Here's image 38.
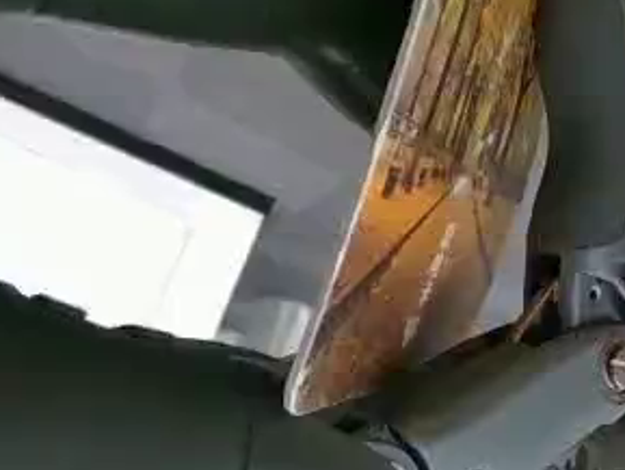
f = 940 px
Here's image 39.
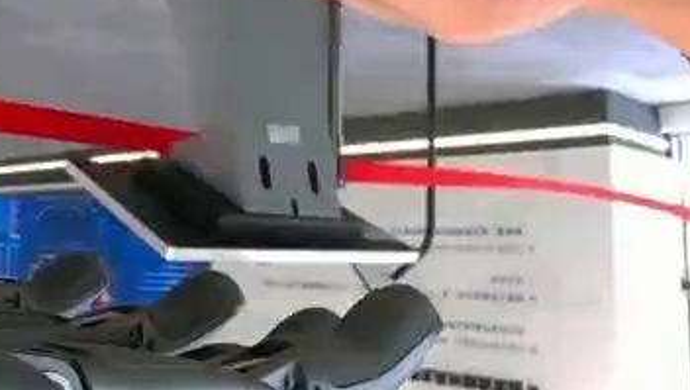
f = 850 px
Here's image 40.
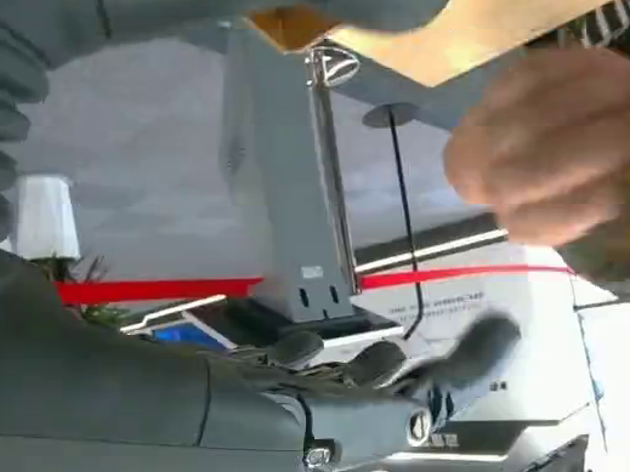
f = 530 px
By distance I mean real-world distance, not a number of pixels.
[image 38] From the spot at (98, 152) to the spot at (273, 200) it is 0.49 m.
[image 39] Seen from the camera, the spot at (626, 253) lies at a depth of 5.12 m.
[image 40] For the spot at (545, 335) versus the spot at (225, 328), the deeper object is the spot at (545, 335).
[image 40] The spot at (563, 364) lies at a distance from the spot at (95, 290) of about 4.82 m.
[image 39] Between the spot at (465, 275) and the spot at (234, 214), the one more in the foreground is the spot at (234, 214).
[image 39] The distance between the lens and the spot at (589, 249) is 5.08 m.
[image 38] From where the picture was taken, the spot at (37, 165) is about 2.64 m away.
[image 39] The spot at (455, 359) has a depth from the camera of 5.50 m.
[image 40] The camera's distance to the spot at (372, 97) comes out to 2.35 m.
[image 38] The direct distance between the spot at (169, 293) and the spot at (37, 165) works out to 0.47 m.
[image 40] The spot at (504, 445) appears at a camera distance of 4.87 m.
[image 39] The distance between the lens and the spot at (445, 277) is 5.58 m.
